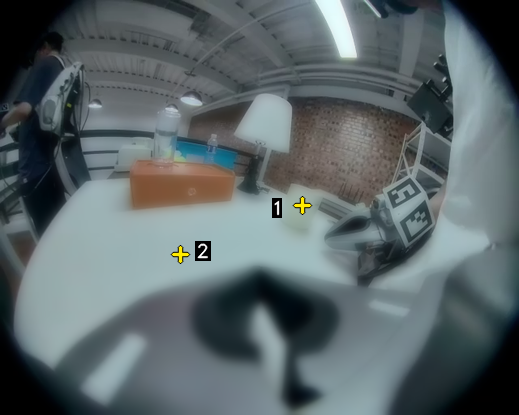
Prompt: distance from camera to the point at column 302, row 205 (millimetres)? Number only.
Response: 276

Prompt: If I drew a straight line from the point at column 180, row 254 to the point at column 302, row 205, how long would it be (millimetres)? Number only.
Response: 254

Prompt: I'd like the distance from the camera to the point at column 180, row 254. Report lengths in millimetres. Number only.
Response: 139

